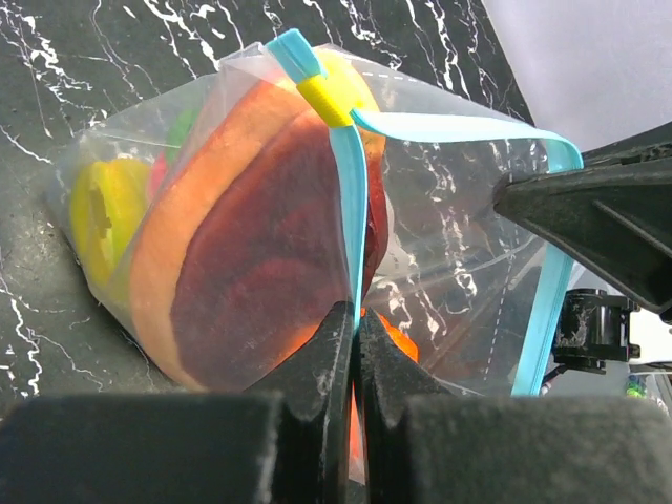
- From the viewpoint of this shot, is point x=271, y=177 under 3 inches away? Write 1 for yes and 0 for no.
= 0
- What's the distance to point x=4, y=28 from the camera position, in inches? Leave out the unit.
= 12.2
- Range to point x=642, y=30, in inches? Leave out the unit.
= 21.1
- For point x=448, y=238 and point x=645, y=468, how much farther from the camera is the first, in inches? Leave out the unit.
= 6.7
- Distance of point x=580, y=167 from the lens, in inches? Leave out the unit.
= 6.7
